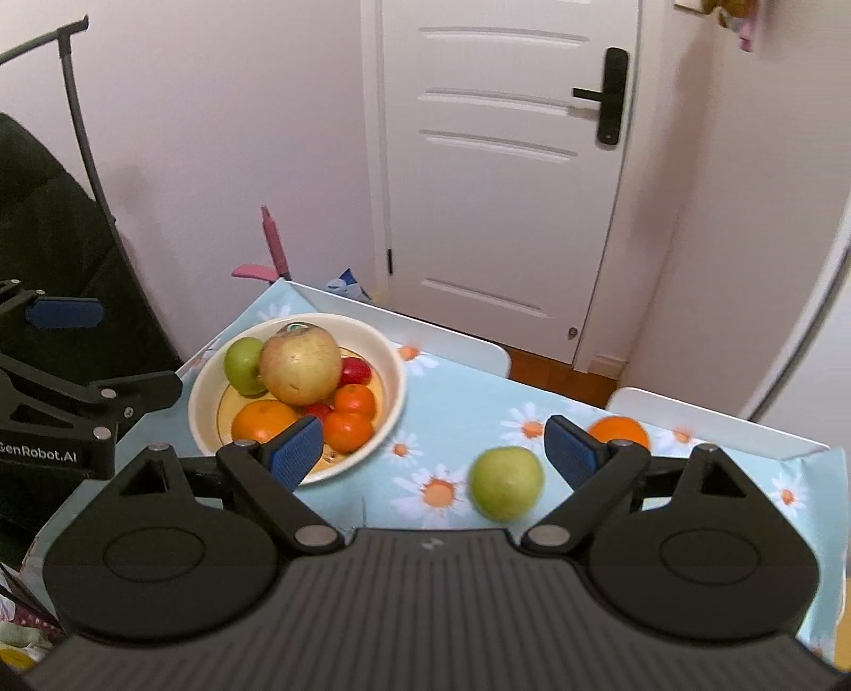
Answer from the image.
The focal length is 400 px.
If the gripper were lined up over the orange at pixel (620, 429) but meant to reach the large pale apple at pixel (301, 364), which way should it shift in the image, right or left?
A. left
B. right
A
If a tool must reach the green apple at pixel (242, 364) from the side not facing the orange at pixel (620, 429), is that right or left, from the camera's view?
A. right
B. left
B
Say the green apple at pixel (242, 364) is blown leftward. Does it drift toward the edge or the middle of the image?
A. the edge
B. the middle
A
